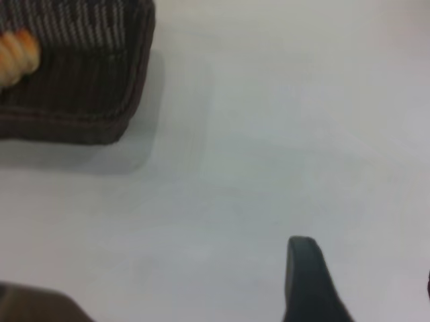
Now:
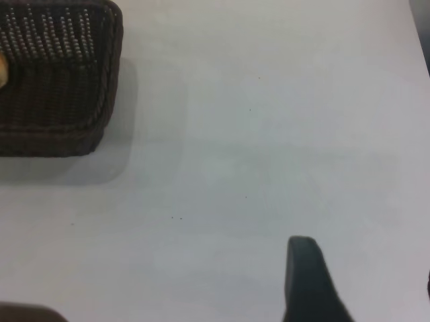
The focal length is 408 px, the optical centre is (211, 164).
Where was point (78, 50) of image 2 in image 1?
[110, 40]
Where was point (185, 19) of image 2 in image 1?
[218, 15]
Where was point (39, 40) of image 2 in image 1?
[73, 28]
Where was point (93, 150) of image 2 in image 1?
[117, 140]
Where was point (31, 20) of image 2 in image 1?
[66, 7]
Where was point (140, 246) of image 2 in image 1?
[156, 239]
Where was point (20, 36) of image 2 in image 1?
[54, 22]
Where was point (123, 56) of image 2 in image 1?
[153, 48]
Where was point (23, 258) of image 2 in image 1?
[42, 242]
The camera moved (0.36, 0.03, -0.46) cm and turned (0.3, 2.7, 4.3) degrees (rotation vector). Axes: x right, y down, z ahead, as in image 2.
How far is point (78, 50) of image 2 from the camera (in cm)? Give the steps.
In image 1: (110, 40)
Lens distortion: small
Corrected for the turn = (110, 40) rotated by (-0.3, -2.7, -4.3) degrees = (80, 49)
Shift in x = 80 - 78 = 2 px, too small to triangulate
Depth by eye ≈ 52.8 cm
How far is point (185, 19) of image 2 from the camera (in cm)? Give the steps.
In image 1: (218, 15)
Lens distortion: small
Corrected for the turn = (218, 15) rotated by (-0.3, -2.7, -4.3) degrees = (188, 18)
Shift in x = 188 - 185 = 3 px, too small to triangulate
Depth by eye ≈ 62.2 cm
